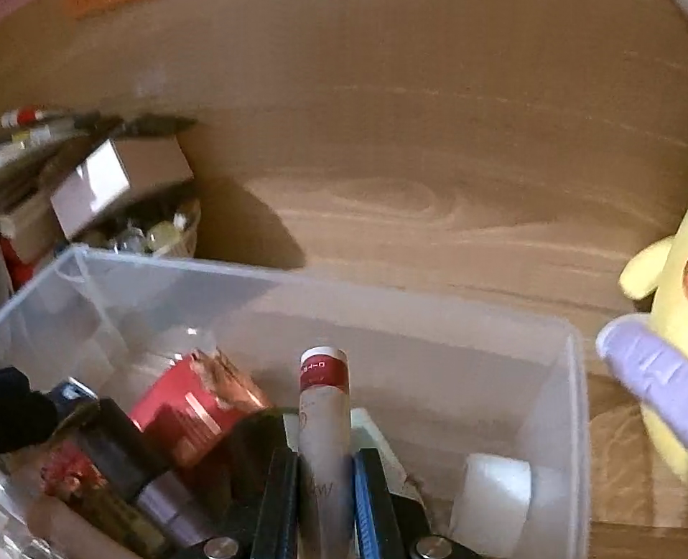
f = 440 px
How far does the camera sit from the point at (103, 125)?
10 inches.
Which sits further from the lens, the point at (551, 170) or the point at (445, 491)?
The point at (551, 170).
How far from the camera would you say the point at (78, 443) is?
6 inches.
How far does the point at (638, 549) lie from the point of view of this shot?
5 inches.
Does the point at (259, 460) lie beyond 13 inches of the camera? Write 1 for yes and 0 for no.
0
